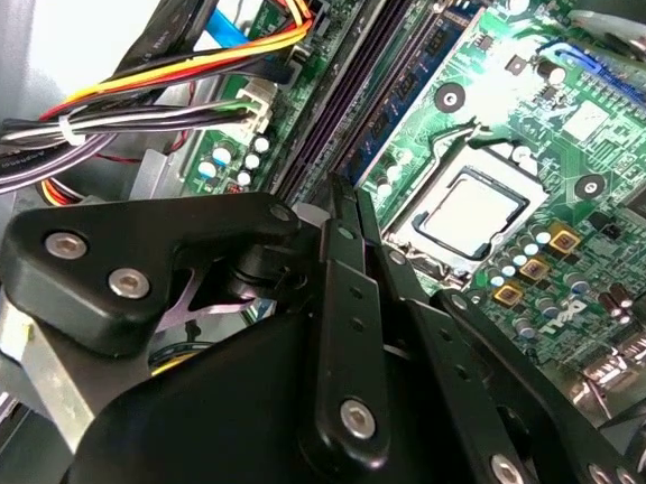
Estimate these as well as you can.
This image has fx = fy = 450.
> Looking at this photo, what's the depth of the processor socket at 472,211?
Roughly 19.8cm from the viewpoint.
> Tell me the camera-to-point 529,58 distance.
Estimated at 16.7cm.
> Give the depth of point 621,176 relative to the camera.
19.2cm from the camera.
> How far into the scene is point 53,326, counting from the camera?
I'd say 7.1cm.
